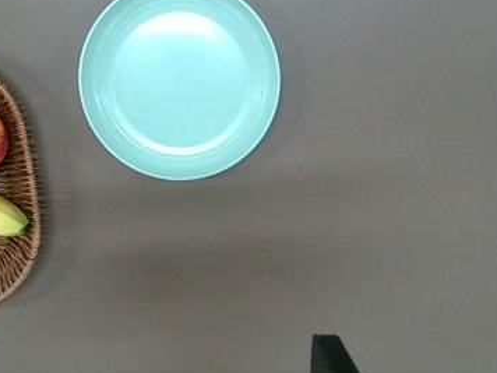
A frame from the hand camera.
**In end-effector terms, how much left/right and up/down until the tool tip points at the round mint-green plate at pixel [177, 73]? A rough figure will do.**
right 0.00 m, up 0.10 m

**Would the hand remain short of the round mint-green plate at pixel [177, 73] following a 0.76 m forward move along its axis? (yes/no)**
no

